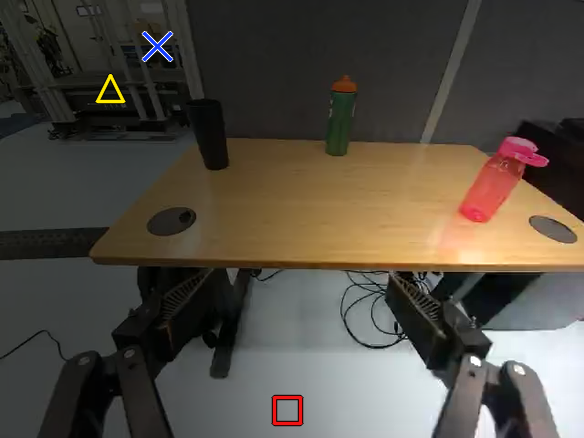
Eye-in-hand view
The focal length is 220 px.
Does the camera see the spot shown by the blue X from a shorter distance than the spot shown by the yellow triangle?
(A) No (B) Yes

A

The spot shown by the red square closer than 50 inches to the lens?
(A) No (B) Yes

B

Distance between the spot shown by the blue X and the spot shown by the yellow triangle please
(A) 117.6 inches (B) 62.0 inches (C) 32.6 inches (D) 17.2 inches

A

